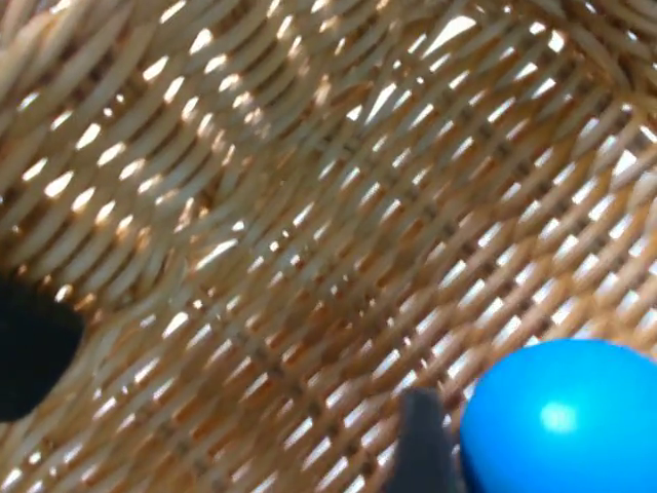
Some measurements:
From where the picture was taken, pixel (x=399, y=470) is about 8.6 cm away.
